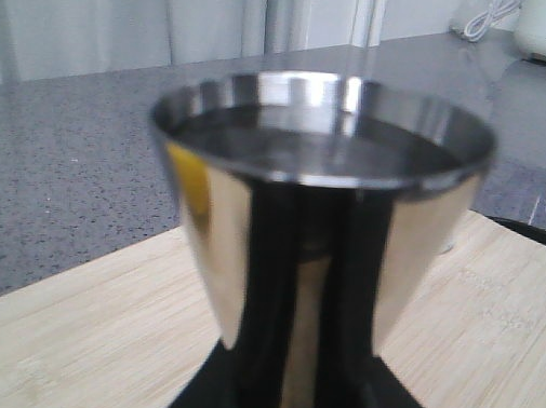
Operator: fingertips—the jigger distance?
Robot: 7.0 centimetres.
